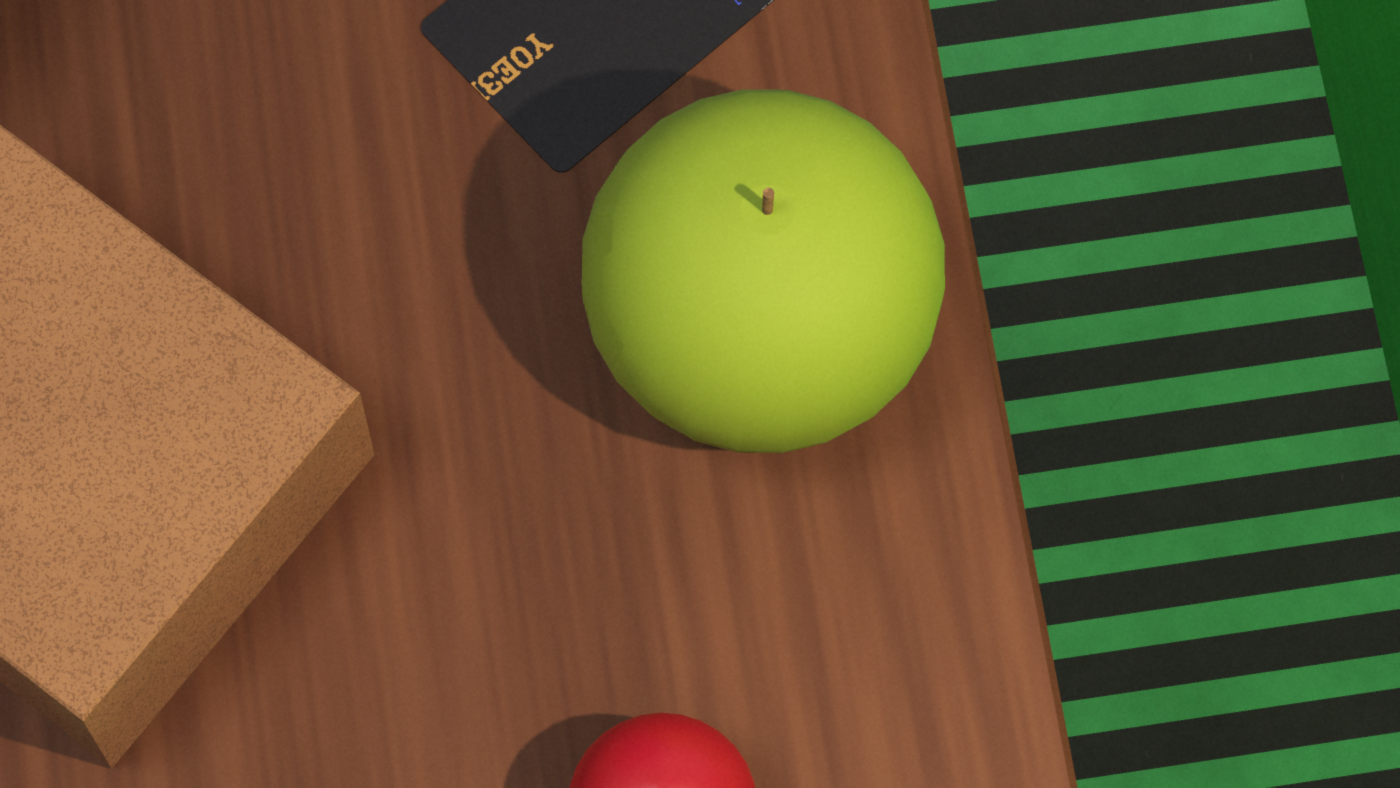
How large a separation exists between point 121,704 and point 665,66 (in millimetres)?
211

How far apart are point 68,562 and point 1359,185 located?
0.98m

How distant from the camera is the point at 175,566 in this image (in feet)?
2.76

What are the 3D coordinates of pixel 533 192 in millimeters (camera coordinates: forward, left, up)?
(921, 41, 49)

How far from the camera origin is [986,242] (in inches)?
67.67

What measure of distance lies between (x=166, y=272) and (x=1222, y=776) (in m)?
0.87

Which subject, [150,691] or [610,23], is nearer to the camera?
[150,691]

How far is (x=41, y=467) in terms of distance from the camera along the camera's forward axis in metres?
0.85

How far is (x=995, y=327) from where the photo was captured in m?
1.71

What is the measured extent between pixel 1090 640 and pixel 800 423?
32.57 inches

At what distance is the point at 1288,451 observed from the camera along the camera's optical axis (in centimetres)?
168.8

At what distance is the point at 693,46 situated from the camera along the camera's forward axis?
933 millimetres

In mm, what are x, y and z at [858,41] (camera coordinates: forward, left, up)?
(934, -39, 87)

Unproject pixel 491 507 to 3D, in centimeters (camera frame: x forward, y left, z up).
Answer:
(89.5, 4.9, -2.7)

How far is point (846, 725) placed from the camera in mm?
879

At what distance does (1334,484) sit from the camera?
5.522ft

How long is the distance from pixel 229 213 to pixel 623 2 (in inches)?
4.37

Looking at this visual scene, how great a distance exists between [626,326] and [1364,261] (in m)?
0.92

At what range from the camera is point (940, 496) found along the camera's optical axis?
89.7 cm

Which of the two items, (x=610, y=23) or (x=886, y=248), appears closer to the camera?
(x=886, y=248)

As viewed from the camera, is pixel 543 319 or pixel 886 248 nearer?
pixel 886 248
